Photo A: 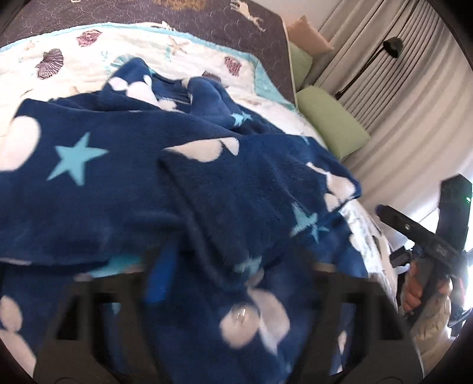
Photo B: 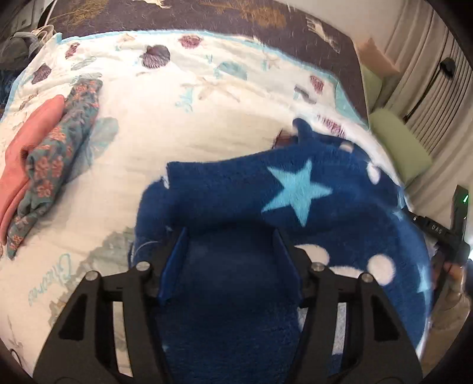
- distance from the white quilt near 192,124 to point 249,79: 39 cm
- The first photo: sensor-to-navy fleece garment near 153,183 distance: 12 cm
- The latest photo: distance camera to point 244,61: 48 cm
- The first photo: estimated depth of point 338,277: 7 cm
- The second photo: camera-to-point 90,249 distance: 10 cm
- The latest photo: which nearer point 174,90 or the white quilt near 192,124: the white quilt near 192,124
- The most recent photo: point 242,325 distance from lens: 8 cm
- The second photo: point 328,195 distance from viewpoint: 13 cm
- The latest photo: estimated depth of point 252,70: 49 cm
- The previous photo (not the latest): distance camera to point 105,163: 11 cm
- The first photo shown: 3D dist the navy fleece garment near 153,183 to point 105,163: 4 cm
